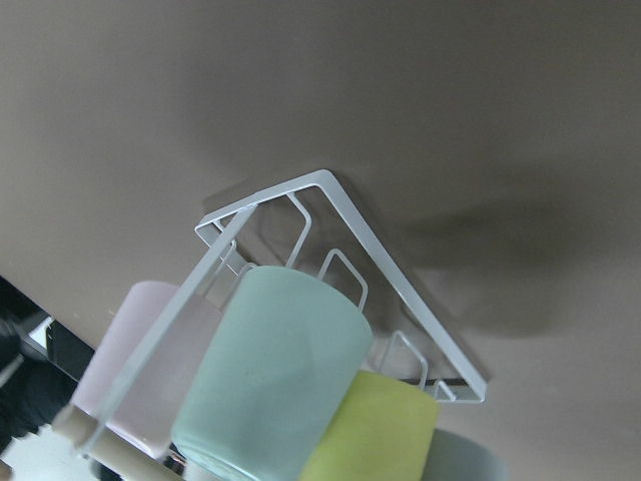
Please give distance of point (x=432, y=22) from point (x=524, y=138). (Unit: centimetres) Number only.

6.7

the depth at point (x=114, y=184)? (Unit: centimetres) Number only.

37.9

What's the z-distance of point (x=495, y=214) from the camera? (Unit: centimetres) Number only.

25.1

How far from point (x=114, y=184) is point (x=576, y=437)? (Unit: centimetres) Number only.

42.3

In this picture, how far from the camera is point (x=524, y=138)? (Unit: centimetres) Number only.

21.4

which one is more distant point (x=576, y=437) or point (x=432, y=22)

point (x=576, y=437)

